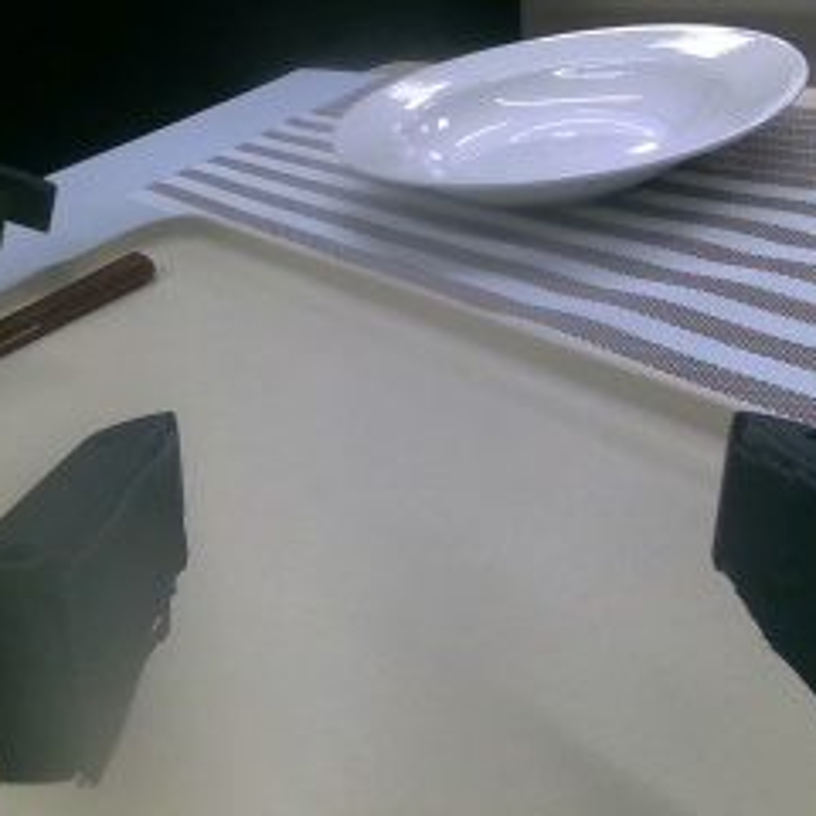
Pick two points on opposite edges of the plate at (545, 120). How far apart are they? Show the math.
Real size ~ 19.6 cm
Opposite edges: (344, 162), (808, 69)
Apparent size = sqrt((808 - 344)**2 + (162 - 69)**2) = 473 px
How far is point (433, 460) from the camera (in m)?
0.208
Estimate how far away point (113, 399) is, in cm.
26.7
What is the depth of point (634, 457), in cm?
19.3
